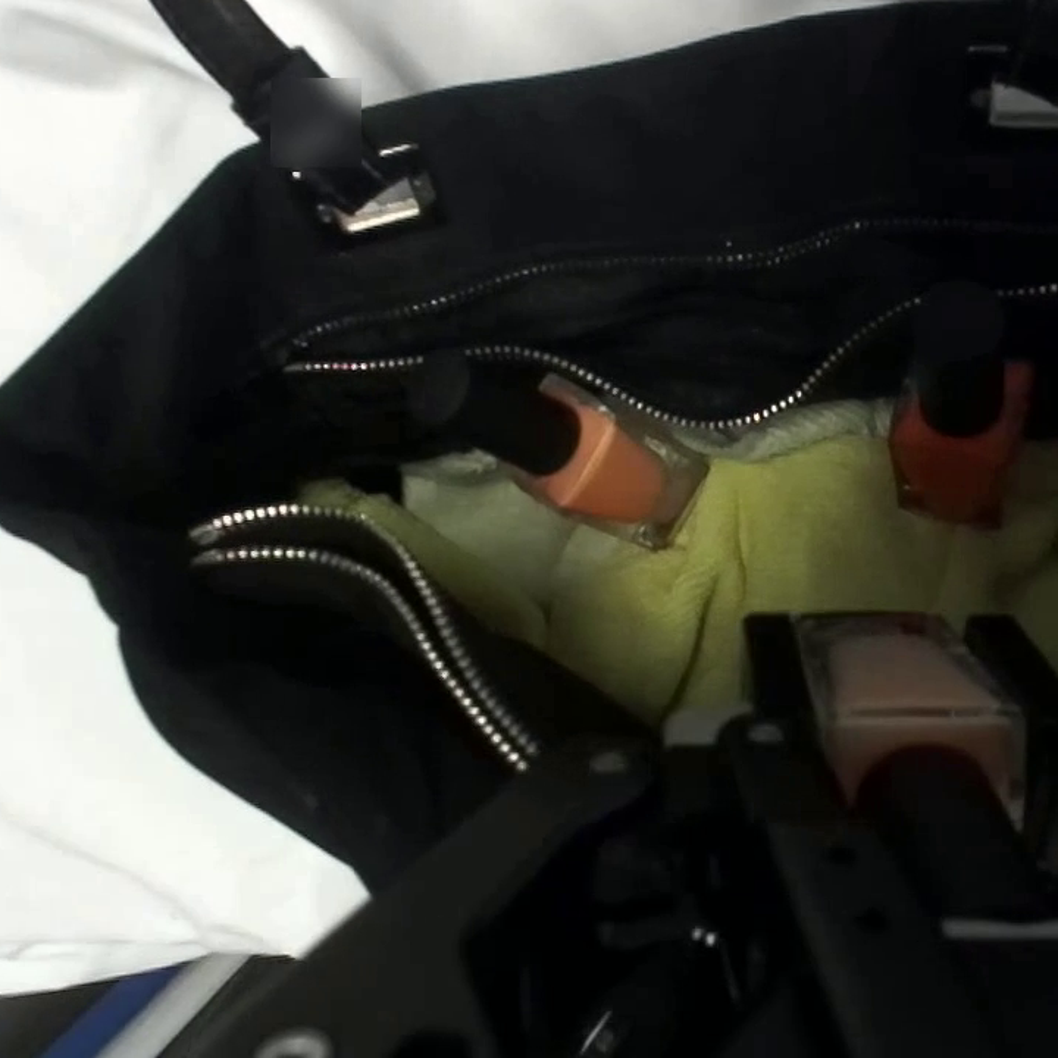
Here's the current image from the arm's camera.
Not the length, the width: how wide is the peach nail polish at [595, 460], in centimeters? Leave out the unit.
2.6
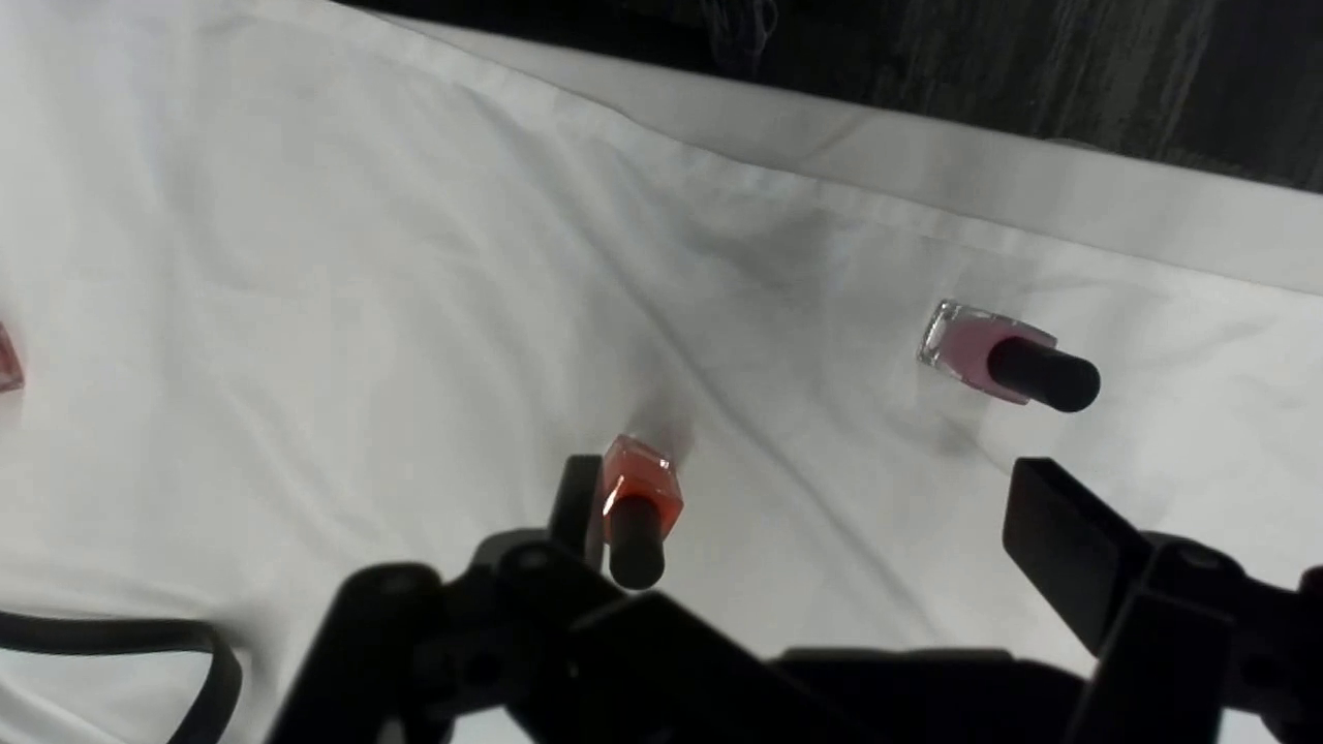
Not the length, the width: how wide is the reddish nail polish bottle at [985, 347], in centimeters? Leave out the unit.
2.7
